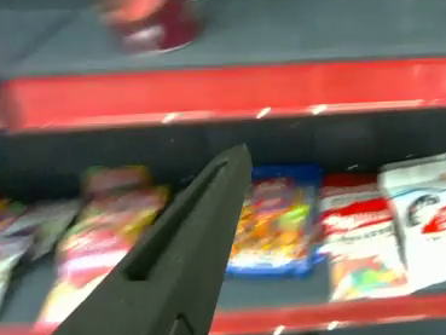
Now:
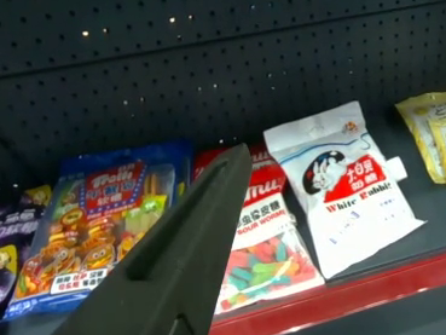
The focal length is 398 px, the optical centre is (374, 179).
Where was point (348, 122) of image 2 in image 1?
[444, 173]
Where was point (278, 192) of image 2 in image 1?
[391, 220]
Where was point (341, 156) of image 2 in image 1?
[437, 200]
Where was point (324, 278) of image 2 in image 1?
[411, 290]
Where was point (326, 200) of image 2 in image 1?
[423, 232]
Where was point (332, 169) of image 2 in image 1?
[429, 209]
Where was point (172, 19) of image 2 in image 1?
hidden
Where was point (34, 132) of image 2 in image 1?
[226, 145]
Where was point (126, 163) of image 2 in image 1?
[280, 176]
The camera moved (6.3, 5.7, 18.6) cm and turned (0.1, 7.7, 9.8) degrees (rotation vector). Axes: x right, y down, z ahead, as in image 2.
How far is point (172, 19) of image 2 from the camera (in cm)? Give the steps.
Match in image 1: hidden, so can't triangulate
Depth ≈ 48.3 cm
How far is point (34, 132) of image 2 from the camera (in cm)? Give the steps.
Match in image 1: (226, 145)
Lens distortion: small
Without the rotation = (226, 145) rotated by (-0.1, -7.7, -9.8) degrees = (158, 176)
Parallax in x = 158 - 34 = 124 px
Pixels from centre = 158 - 374 = -216 px
Depth = (focal length * move right - pixels from centre * move ahead) / parallax = (398 * 6.3 - (-216) * 18.6) / 124 = (2507.4 - (-4017.6)) / 124 = 6525 / 124 = 52.6 cm
